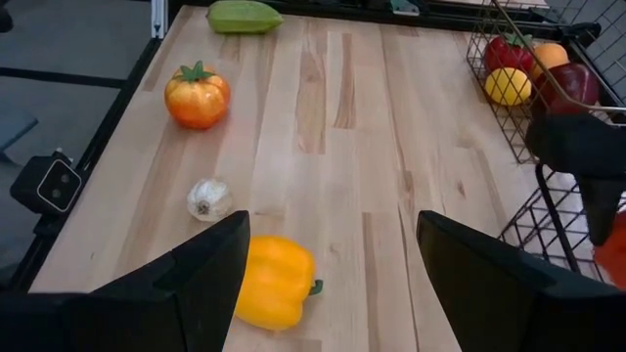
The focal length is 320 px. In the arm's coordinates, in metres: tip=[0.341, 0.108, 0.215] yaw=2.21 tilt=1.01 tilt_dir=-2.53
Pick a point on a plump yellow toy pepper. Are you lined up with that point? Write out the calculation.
Plump yellow toy pepper: at (277, 288)
Where the gripper would land if lowered vertically: (315, 343)
Offset right in the picture ~ -0.032 m
Offset up in the picture ~ 0.027 m
Picture right, in the arm's axes = (cos(yaw), sin(yaw)) = (cos(2.21), sin(2.21)) = (-0.597, 0.803)
Picture up, in the arm's axes = (-sin(yaw), cos(yaw)) = (-0.803, -0.597)
Move = offset right * picture right + offset up * picture up = -0.032 * (-0.597, 0.803) + 0.027 * (-0.803, -0.597) = (-0.003, -0.042) m
New position = tip + move = (0.341, 0.108) + (-0.003, -0.042) = (0.338, 0.066) m
Length of the move = sqrt((-0.003)**2 + (-0.042)**2) = 0.042 m
Lined up (within 0.02 m)? 0.042 >= 0.02, so no
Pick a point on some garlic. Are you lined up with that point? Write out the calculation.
Garlic: at (209, 199)
Where the gripper would land if lowered vertically: (315, 343)
Offset right in the picture ~ -0.106 m
Offset up in the picture ~ 0.120 m
Picture right, in the arm's axes = (cos(yaw), sin(yaw)) = (cos(2.21), sin(2.21)) = (-0.597, 0.803)
Picture up, in the arm's axes = (-sin(yaw), cos(yaw)) = (-0.803, -0.597)
Move = offset right * picture right + offset up * picture up = -0.106 * (-0.597, 0.803) + 0.120 * (-0.803, -0.597) = (-0.033, -0.157) m
New position = tip + move = (0.341, 0.108) + (-0.033, -0.157) = (0.308, -0.049) m
Length of the move = sqrt((-0.033)**2 + (-0.157)**2) = 0.160 m
Lined up (within 0.02 m)? 0.160 >= 0.02, so no
